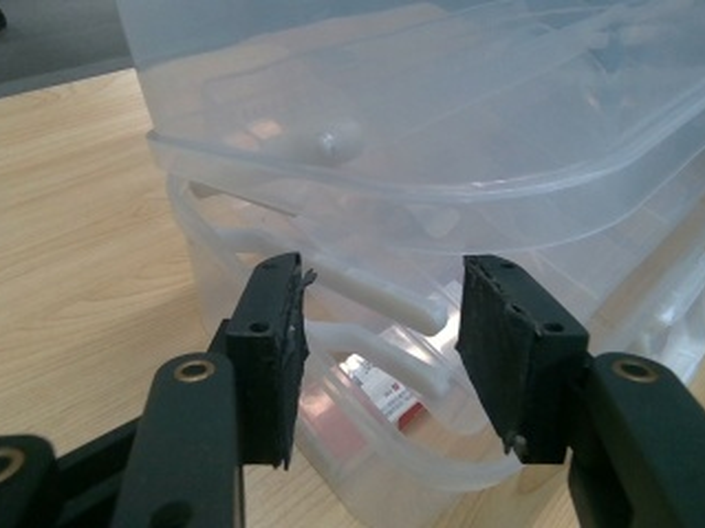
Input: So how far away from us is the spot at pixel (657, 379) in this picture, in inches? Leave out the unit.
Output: 2.6
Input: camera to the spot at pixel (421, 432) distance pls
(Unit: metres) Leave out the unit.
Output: 0.258
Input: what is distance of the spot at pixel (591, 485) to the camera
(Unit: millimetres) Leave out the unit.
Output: 69
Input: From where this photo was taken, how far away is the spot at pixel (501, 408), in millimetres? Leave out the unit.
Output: 85
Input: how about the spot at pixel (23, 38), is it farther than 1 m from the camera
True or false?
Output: True
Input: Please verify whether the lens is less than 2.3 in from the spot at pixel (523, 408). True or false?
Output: False
